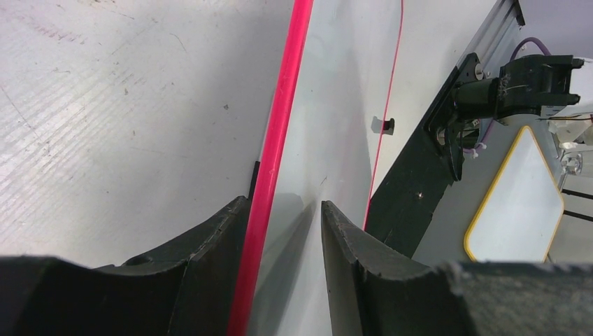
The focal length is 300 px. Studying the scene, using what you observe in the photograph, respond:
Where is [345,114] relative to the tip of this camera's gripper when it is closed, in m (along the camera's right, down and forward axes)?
(0.033, -0.049, 0.019)

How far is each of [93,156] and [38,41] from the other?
87 millimetres

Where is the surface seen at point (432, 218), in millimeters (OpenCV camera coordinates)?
(226, 76, 495)

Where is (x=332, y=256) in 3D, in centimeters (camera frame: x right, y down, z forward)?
(1.4, 3.2, 11.5)

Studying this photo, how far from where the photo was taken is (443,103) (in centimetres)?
48.7

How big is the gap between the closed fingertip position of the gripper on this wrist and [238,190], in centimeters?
16.4

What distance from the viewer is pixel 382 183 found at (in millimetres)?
426

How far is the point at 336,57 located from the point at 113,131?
0.630 ft

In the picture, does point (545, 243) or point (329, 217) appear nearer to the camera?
point (329, 217)

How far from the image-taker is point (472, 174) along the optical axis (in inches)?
22.06

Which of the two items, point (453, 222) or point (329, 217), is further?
point (453, 222)

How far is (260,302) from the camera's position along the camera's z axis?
119 mm

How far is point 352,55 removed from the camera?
6.58 inches

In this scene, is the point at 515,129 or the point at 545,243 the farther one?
the point at 545,243

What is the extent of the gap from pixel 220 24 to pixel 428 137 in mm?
352

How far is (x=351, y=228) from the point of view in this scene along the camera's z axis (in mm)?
104

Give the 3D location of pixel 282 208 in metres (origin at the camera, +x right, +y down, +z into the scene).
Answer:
(-0.005, 0.015, 0.124)

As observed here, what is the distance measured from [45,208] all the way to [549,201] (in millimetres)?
1002

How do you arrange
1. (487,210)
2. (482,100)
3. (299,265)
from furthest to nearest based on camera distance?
(487,210) → (482,100) → (299,265)

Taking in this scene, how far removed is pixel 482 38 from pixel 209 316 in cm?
66.2

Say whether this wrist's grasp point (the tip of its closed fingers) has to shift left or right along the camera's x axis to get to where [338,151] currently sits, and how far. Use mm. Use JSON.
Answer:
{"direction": "right", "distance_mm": 29}

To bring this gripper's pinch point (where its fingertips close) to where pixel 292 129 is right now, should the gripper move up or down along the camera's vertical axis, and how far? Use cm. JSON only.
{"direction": "up", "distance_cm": 3.4}

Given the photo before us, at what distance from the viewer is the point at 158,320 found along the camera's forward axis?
61 millimetres

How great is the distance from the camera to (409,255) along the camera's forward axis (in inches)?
18.24

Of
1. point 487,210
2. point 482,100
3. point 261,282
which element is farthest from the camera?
point 487,210

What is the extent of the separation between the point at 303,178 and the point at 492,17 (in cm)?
64.8

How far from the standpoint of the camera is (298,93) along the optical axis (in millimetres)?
123
